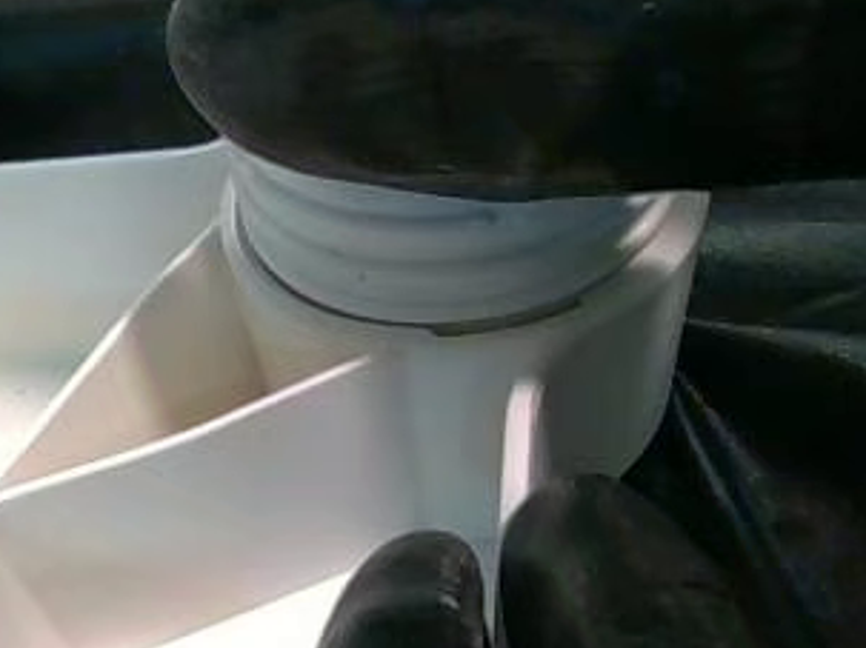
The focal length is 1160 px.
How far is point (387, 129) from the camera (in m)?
0.087
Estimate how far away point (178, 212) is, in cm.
13.5
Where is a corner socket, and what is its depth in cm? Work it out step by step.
Location: (453, 315)
Endpoints: (241, 230), (616, 270)
Apparent size = √((616 − 241)² + (270 − 230)²) = 377 px
Physical size ≈ 4.1 cm
Depth = focal length × physical size ÷ apparent size = 1160 × 4.1 ÷ 377 = 12.6 cm
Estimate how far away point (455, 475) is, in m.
0.131
